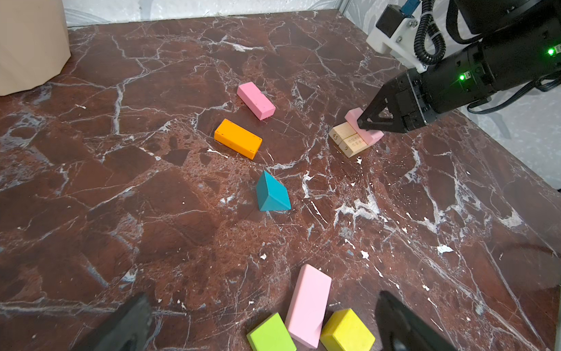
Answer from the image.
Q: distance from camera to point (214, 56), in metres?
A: Somewhere near 0.391 metres.
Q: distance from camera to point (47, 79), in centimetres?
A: Its depth is about 25.2 centimetres.
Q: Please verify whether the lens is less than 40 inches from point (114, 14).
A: yes
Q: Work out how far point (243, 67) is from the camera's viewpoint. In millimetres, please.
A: Point (243, 67) sits about 403 millimetres away.
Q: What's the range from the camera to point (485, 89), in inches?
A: Roughly 10.1 inches.
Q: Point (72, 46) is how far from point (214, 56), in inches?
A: Looks like 7.9 inches.
